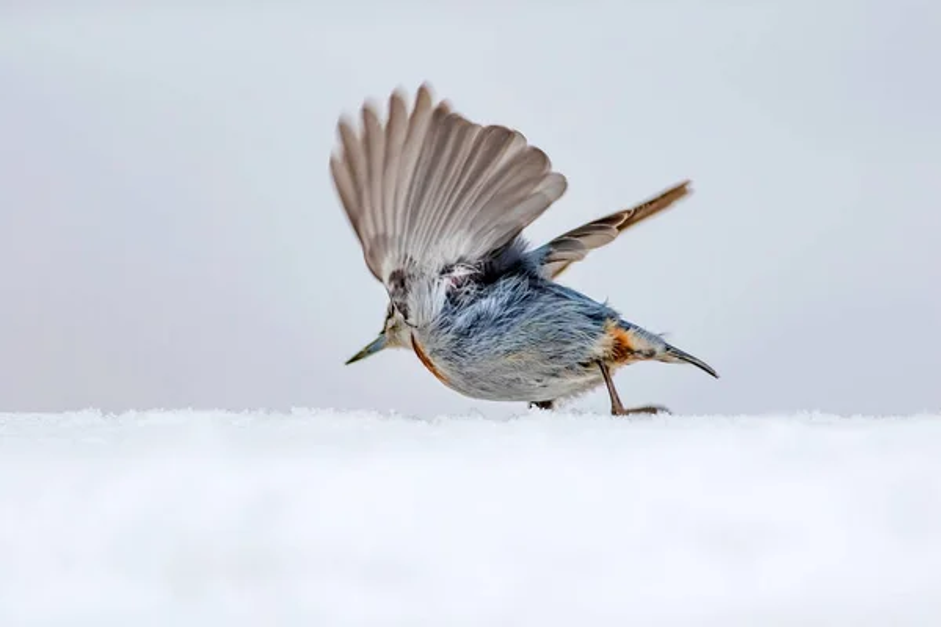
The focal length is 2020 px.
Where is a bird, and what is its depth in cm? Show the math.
Location: (483, 257)
Endpoints: (348, 116), (631, 411)
Apparent size = sqrt((631 - 348)^2 + (411 - 116)^2) = 409 px
True size: about 13.0 cm
Depth = focal length * true size / apparent size = 2020 * 13.0 / 409 = 64.2 cm
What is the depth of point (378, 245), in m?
0.64
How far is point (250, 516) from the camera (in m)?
0.45
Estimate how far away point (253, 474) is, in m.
0.46
